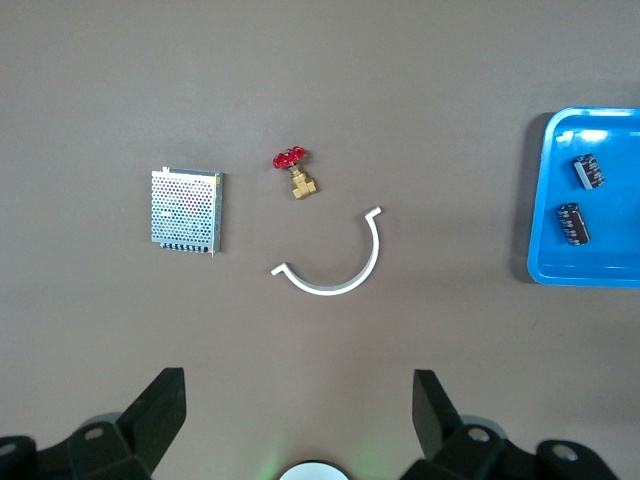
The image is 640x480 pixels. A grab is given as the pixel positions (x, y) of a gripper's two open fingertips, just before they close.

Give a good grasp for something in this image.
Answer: [[269, 164], [321, 176]]

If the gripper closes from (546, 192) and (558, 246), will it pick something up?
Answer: No

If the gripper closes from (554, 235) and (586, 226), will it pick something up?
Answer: Yes

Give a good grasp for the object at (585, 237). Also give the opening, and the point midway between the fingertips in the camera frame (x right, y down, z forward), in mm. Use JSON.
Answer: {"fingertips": [[553, 241], [583, 206]], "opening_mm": 68, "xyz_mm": [383, -32, 601]}

